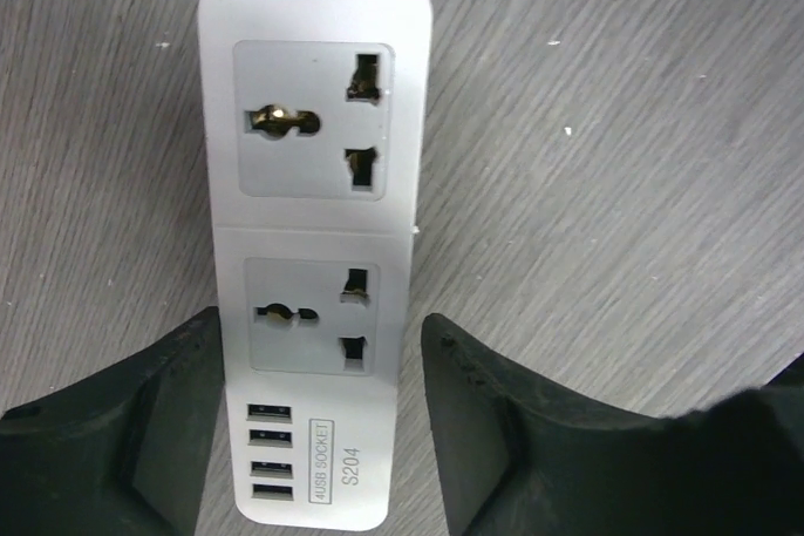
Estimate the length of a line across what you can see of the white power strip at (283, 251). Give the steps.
Actual span ≈ 4.8 cm
Edge pixels: (215, 251), (410, 251)
Span in the image = 410 − 215 = 195 px
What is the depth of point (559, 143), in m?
0.138
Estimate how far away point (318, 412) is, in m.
0.144
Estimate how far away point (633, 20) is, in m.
0.125
